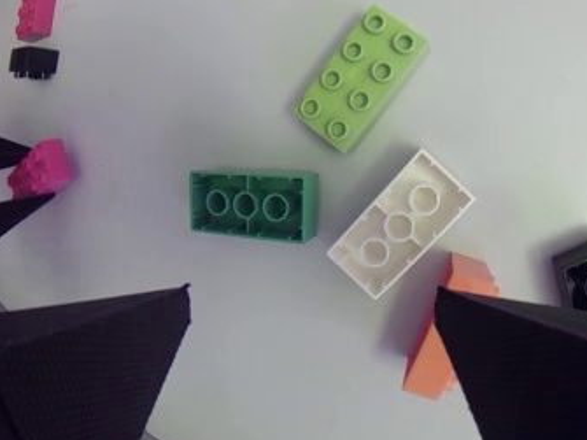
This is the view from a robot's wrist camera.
I want to know how far the cream brick at (400, 225) is from the orange brick at (431, 369). roughly 66mm
Please tell me the depth of the orange brick at (431, 369) as seen from the camera. Around 161mm.
What's the z-distance of the point at (346, 297) from the camera? It's about 203mm away.
